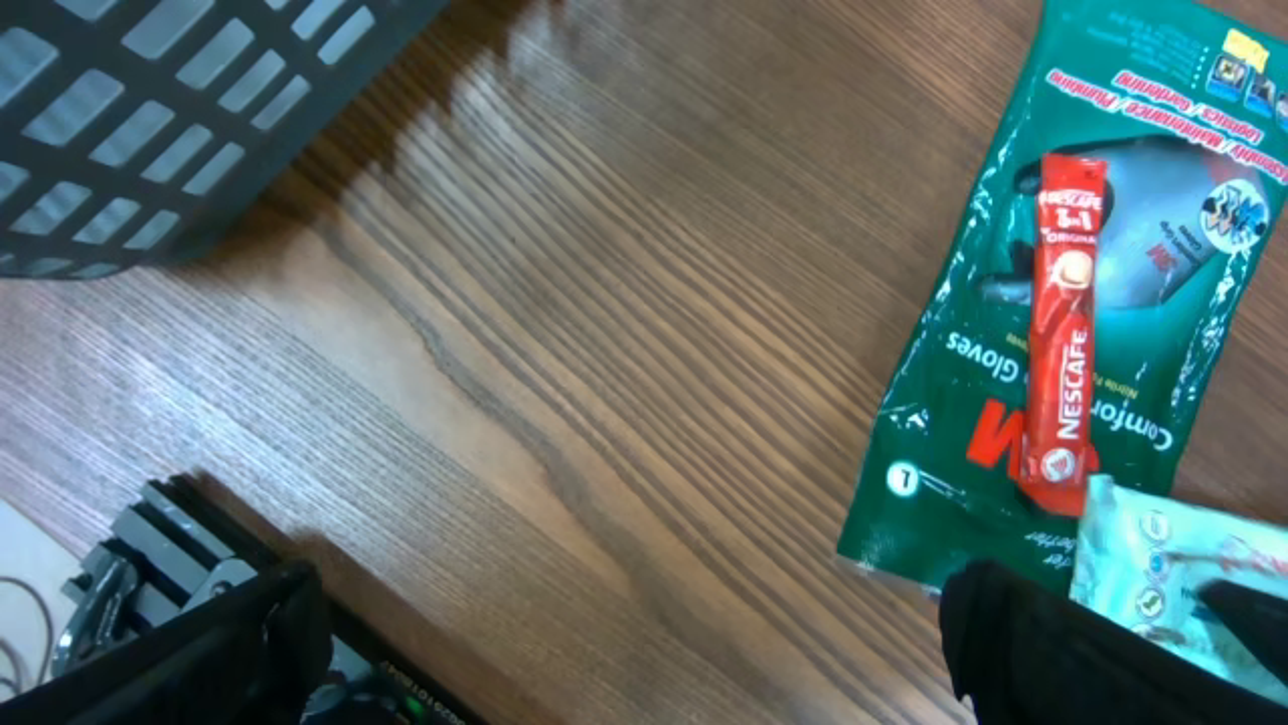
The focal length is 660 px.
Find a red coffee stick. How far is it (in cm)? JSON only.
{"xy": [1071, 200], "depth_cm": 28.2}
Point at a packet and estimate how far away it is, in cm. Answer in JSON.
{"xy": [1152, 87], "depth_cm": 28.7}
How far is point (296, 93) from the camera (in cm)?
25.4
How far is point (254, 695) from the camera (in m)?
0.082
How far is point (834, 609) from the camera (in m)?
0.296
